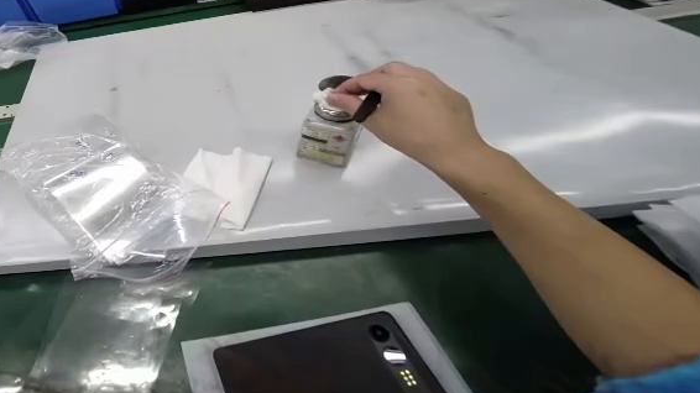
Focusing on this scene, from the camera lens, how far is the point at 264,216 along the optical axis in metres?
0.429

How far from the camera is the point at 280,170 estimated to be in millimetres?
464

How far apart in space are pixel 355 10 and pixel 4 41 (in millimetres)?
646

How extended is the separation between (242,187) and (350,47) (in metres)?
0.369

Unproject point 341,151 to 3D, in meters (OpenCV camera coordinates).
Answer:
(-0.003, -0.057, 0.448)

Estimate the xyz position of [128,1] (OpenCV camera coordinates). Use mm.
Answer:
(-414, -530, 666)

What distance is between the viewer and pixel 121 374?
0.362 metres

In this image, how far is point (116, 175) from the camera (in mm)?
382

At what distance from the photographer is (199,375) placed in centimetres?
37.9

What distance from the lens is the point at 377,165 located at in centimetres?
49.4

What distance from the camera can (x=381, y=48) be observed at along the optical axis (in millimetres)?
634

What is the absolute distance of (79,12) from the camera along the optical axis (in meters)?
0.609

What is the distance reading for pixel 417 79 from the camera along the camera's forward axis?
35.1cm

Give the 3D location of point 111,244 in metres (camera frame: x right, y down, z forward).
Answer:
(-0.218, 0.078, 0.371)
